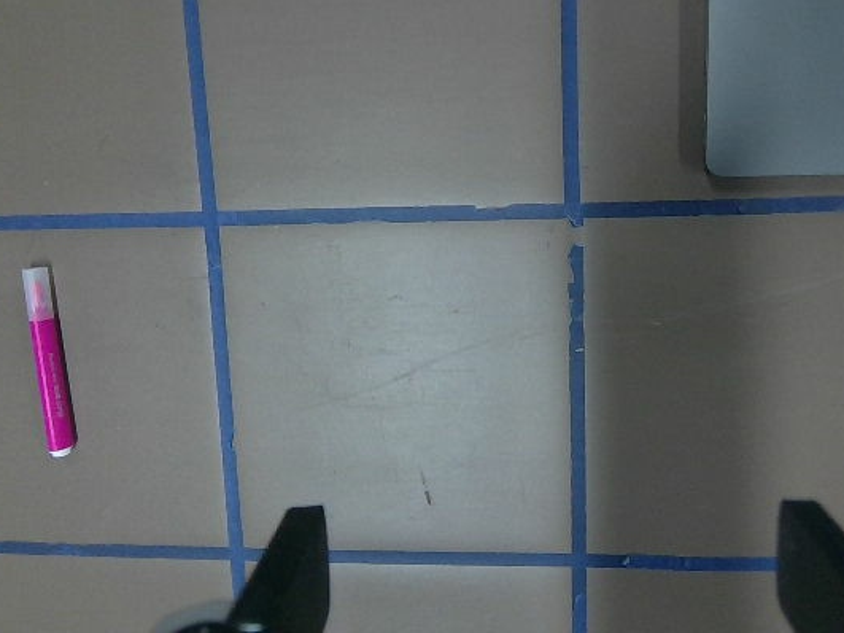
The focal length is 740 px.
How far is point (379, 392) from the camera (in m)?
0.50
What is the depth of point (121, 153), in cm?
48.7
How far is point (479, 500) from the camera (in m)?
0.50
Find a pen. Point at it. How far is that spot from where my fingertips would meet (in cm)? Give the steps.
Where the fingertips would meet: pixel (547, 518), depth ≈ 16.0 cm
Pen: pixel (51, 363), depth ≈ 50.3 cm
Ahead = object depth − fingertip depth = 50.3 − 16.0 = 34.3 cm
Right of the fingertips ≈ -31.3 cm
Down from the fingertips ≈ 1.7 cm
Distance = √(ahead² + right² + down²) = √(34.3² + (-31.3)² + 1.7²) = 46.5 cm
